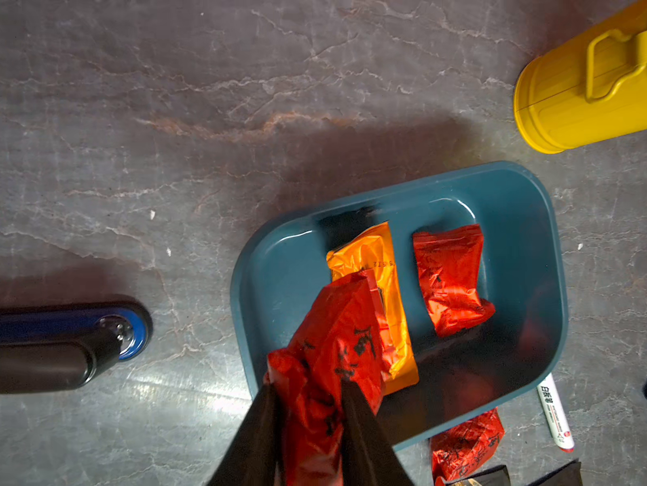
Estimate, in the real 3D scene, the distance from the surface at (32,385) to the surface at (417,433).
Approximately 0.233 m.
Compute the depth of the surface at (32,385) in camera coordinates.
Approximately 0.138 m.
Where along the depth axis is the surface at (172,143), counting from the camera?
Approximately 0.203 m.
Estimate the real-world distance between the surface at (172,143) and the surface at (153,205).
Approximately 0.047 m.
